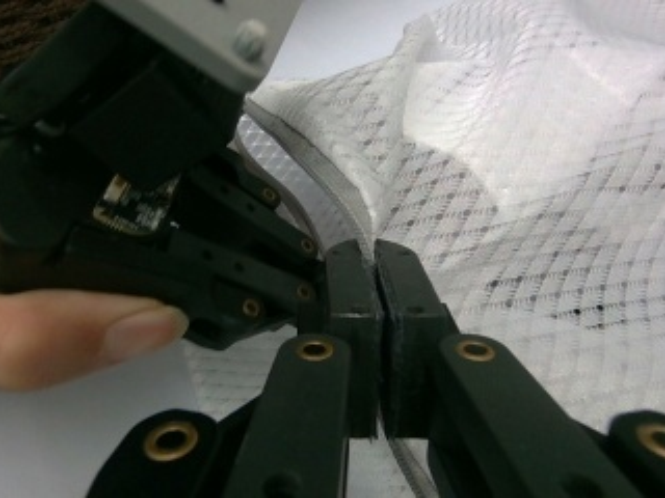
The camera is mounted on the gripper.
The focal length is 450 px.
[request] Depth to the spot at pixel 356,347, please. Answer in cm.
[reply] 9.7 centimeters
[request] Depth to the spot at pixel 111,202, please. Answer in cm.
[reply] 8.7 centimeters
[request] Depth to the spot at pixel 231,370, please. Answer in cm.
[reply] 18.7 centimeters
[request] Depth to the spot at pixel 138,183, please. Answer in cm.
[reply] 8.3 centimeters
[request] Depth to the spot at pixel 626,320, please. Answer in cm.
[reply] 18.5 centimeters
[request] Depth to the spot at pixel 412,281, please. Answer in cm.
[reply] 11.0 centimeters
[request] What's the depth of the spot at pixel 636,295 in this frame in cm?
[reply] 19.0 centimeters
[request] how far between the spot at pixel 626,320 and the spot at pixel 138,183
Answer in cm.
[reply] 19.1 centimeters
